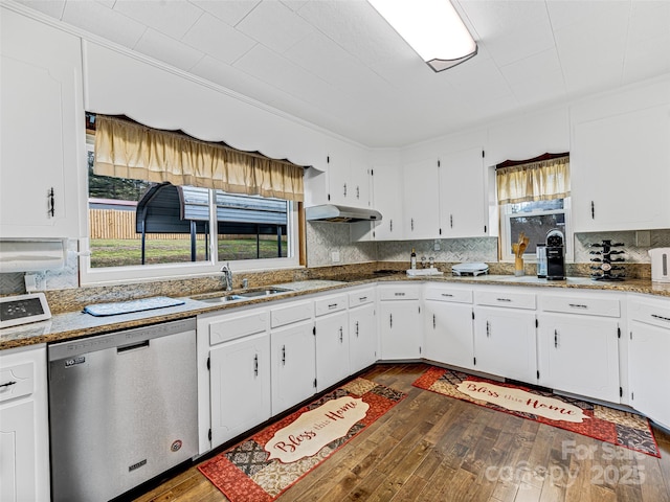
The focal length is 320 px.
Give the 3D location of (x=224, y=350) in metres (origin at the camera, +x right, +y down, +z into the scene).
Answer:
(-0.70, 0.64, 2.04)

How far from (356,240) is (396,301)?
3.25ft

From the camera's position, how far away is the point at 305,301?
259 cm

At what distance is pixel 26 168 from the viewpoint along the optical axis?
61.6 inches

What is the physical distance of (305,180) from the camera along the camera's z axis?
3.39 m

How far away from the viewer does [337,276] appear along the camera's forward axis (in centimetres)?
368

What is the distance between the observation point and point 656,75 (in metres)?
2.41

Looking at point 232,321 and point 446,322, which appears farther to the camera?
point 446,322

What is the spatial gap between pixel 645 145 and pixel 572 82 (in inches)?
30.1

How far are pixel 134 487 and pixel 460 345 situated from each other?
2.71 metres

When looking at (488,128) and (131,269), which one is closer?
(131,269)

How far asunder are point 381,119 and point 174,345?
259cm

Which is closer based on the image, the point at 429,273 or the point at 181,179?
the point at 181,179

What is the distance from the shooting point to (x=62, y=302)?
6.15 feet

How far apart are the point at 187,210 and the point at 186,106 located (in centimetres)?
81

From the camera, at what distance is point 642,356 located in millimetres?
2209

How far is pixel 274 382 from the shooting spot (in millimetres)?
2328

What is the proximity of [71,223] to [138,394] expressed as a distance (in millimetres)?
983

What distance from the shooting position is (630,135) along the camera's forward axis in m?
2.55

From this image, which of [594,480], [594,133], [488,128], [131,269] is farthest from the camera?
[488,128]

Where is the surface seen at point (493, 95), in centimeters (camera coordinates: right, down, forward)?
(132, -129, 265)

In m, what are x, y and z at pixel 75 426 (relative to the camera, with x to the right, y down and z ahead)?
(-1.19, 0.81, 1.47)

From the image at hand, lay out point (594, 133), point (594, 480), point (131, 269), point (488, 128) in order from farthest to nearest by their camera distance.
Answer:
point (488, 128) > point (594, 133) > point (131, 269) > point (594, 480)
